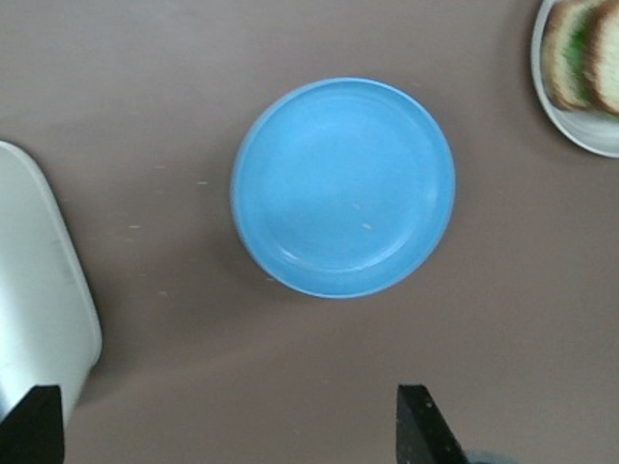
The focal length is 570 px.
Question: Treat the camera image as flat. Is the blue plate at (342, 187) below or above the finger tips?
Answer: above

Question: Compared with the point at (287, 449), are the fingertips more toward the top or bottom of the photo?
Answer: top

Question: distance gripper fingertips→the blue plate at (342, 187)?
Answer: 36.6 cm

